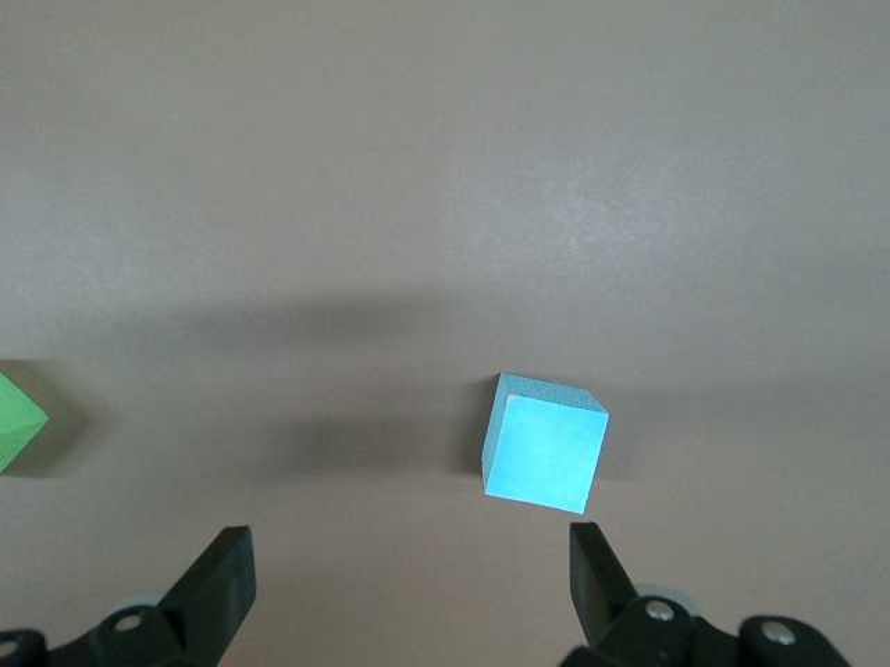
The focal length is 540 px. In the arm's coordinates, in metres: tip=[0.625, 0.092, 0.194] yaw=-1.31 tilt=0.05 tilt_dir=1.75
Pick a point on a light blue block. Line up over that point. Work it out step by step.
Light blue block: pixel (545, 434)
Going straight down, the gripper lands at: (444, 392)
Offset right in the picture: about 0.060 m
Offset up in the picture: about -0.012 m
Picture right, in the arm's axes = (cos(yaw), sin(yaw)) = (cos(-1.31), sin(-1.31)) = (0.258, -0.966)
Picture up, in the arm's axes = (-sin(yaw), cos(yaw)) = (0.966, 0.258)
Move = offset right * picture right + offset up * picture up = 0.060 * (0.258, -0.966) + (-0.012) * (0.966, 0.258) = (0.004, -0.061) m
Goal = tip + move = (0.625, 0.092) + (0.004, -0.061) = (0.629, 0.031) m
Distance to move = sqrt(0.004^2 + (-0.061)^2) = 0.061 m
Lined up before moving (within 0.02 m)? 0.061 >= 0.02, so no
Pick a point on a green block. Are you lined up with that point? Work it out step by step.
Green block: pixel (22, 417)
Going straight down, the gripper lands at: (444, 392)
Offset right in the picture: about -0.282 m
Offset up in the picture: about -0.015 m
Picture right, in the arm's axes = (cos(yaw), sin(yaw)) = (cos(-1.31), sin(-1.31)) = (0.258, -0.966)
Picture up, in the arm's axes = (-sin(yaw), cos(yaw)) = (0.966, 0.258)
Move = offset right * picture right + offset up * picture up = -0.282 * (0.258, -0.966) + (-0.015) * (0.966, 0.258) = (-0.087, 0.269) m
Goal = tip + move = (0.625, 0.092) + (-0.087, 0.269) = (0.538, 0.361) m
Distance to move = sqrt((-0.087)^2 + 0.269^2) = 0.283 m
Lined up (within 0.02 m)? 0.283 >= 0.02, so no
